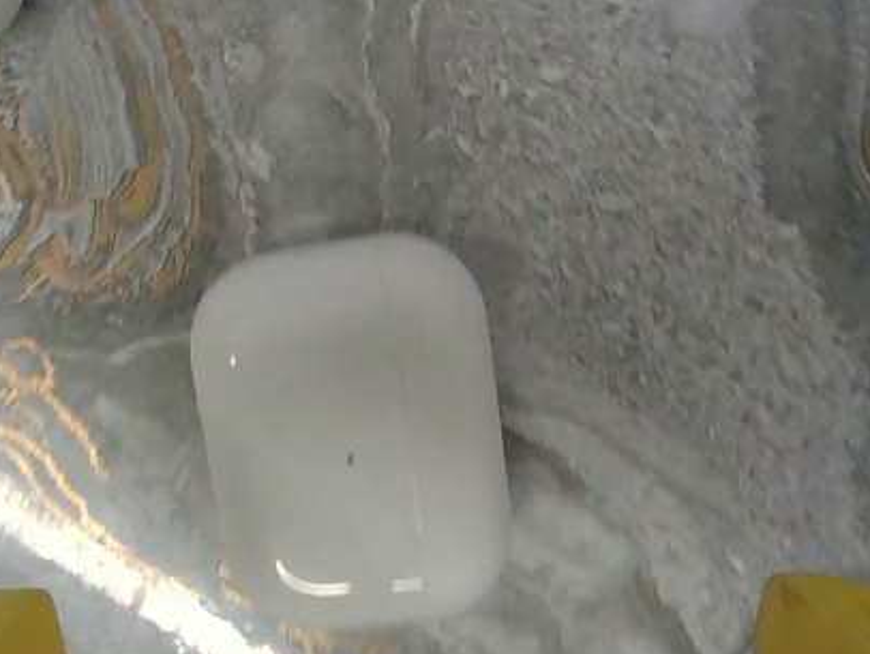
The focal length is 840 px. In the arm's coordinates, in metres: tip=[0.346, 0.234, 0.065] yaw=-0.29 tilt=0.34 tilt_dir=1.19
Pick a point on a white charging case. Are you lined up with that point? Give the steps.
White charging case: at (341, 354)
Going straight down, the gripper lands at: (400, 521)
Gap right in the image ≈ -0.008 m
Gap up in the image ≈ 0.025 m
Image right, in the arm's axes = (cos(yaw), sin(yaw)) = (cos(-0.29), sin(-0.29)) = (0.958, -0.286)
Image up, in the arm's axes = (-sin(yaw), cos(yaw)) = (0.286, 0.958)
Move = gap right × image right + gap up × image up = -0.008 × (0.958, -0.286) + 0.025 × (0.286, 0.958) = (-0.001, 0.026) m
New position = tip + move = (0.346, 0.234) + (-0.001, 0.026) = (0.345, 0.260) m
Distance to move = √((-0.001)² + 0.026²) = 0.026 m
Lined up (within 0.02 m)? 0.026 ≥ 0.02, so no
